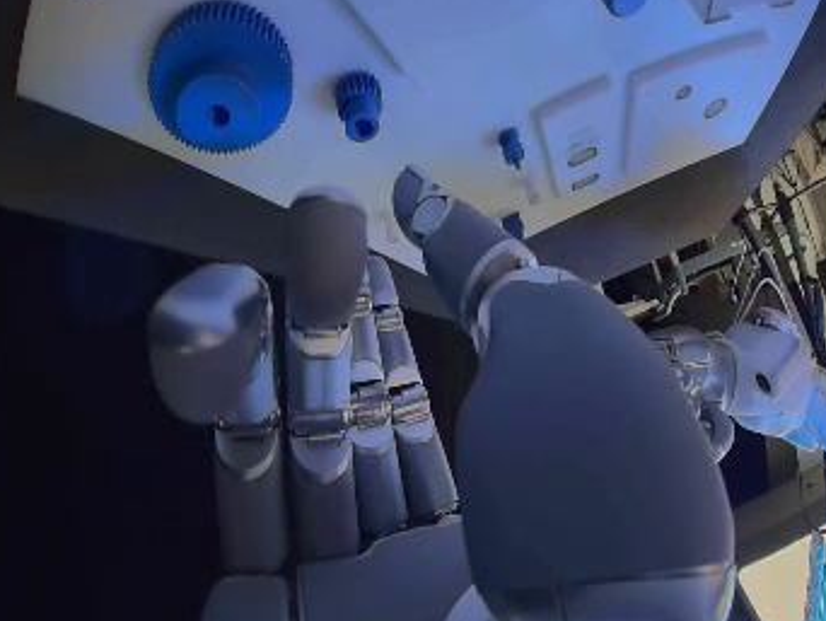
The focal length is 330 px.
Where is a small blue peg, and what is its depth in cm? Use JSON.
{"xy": [356, 105], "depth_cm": 12.3}
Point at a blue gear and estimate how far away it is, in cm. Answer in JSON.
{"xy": [220, 76], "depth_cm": 8.1}
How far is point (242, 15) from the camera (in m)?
0.08
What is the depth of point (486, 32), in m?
0.12
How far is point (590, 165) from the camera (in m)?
0.23
